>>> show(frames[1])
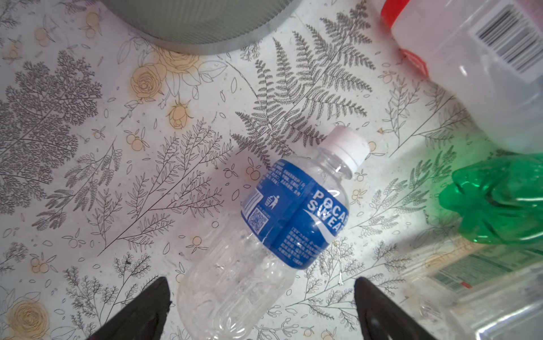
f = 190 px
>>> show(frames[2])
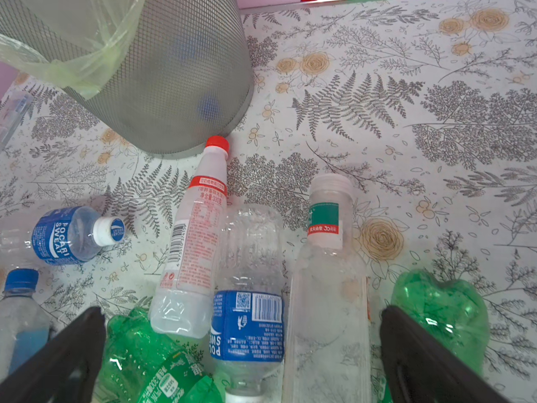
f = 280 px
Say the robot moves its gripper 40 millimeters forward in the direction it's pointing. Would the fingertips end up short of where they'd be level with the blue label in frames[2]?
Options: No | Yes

Yes

